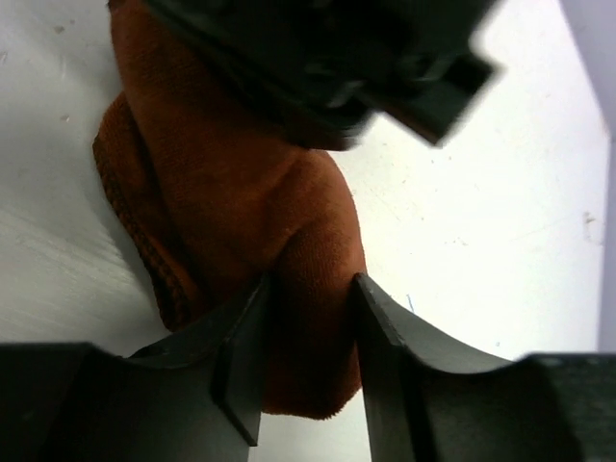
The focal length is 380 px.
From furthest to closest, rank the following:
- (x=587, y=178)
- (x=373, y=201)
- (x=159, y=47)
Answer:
(x=587, y=178) → (x=373, y=201) → (x=159, y=47)

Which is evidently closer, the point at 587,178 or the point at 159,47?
the point at 159,47

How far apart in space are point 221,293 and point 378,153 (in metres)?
0.150

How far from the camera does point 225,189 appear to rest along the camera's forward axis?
13.0cm

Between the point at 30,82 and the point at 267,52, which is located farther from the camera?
the point at 30,82

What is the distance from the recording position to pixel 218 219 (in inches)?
5.21

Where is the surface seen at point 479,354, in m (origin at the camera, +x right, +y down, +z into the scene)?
(0.032, 0.023, 0.074)

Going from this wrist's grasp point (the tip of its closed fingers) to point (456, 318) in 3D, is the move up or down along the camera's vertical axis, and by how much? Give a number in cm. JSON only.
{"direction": "down", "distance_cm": 4.6}

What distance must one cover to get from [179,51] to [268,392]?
125mm

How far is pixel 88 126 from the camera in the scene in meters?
0.138

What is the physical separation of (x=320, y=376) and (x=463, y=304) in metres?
0.203

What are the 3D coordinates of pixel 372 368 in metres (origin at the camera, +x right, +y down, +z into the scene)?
(0.017, 0.038, 0.111)

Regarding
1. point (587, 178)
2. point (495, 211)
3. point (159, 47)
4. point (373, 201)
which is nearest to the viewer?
point (159, 47)

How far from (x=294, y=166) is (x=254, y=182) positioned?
15 mm

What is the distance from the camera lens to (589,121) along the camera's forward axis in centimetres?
61.6

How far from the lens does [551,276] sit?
443 millimetres

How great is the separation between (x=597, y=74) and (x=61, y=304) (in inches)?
32.15

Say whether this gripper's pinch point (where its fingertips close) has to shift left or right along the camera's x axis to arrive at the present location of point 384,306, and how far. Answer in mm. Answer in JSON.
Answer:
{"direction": "right", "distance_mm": 21}

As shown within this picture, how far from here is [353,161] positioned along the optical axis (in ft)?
0.760

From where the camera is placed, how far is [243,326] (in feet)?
0.320

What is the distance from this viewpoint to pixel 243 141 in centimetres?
12.7

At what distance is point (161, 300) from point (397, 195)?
0.169 m

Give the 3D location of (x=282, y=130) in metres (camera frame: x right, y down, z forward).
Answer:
(-0.011, -0.036, 0.129)

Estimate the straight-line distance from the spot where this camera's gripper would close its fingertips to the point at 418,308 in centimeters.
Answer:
13.9

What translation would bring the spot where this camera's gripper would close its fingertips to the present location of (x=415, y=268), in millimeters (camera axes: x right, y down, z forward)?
(71, 4, 116)

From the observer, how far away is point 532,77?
1.485 feet

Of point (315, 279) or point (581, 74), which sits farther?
point (581, 74)
